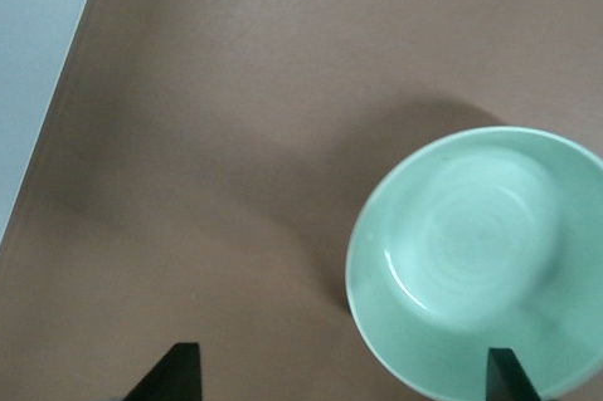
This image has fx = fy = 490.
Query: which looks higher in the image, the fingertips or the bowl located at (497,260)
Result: The bowl located at (497,260) is higher in the image.
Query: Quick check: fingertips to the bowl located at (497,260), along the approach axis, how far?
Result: 0.064 m more.
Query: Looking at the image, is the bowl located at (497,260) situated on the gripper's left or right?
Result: Right for the bowl located at (497,260).
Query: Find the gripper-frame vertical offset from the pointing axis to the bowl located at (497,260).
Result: Move the gripper 0.024 m up.
